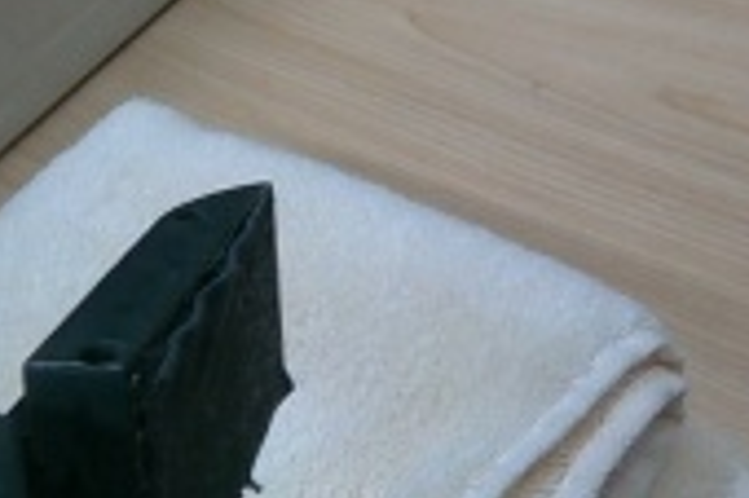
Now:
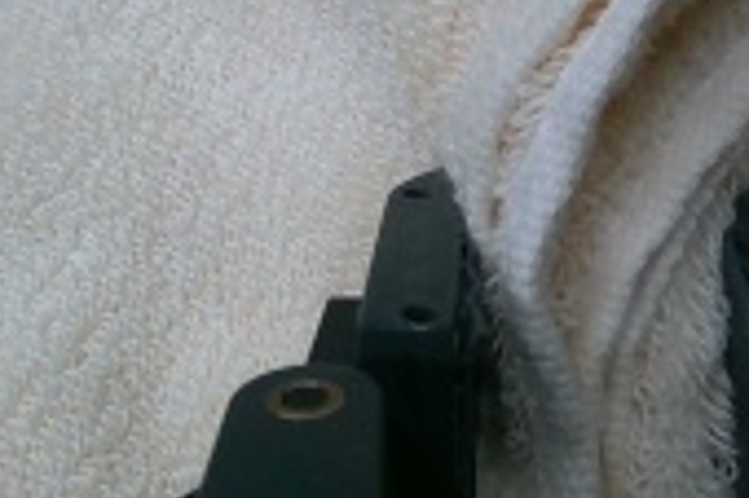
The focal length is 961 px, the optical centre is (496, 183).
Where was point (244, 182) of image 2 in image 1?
hidden
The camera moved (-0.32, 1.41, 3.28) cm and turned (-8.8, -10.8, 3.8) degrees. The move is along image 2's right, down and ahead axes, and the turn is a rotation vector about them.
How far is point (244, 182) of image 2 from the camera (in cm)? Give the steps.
In image 1: hidden, so can't triangulate
Depth ~ 11.4 cm
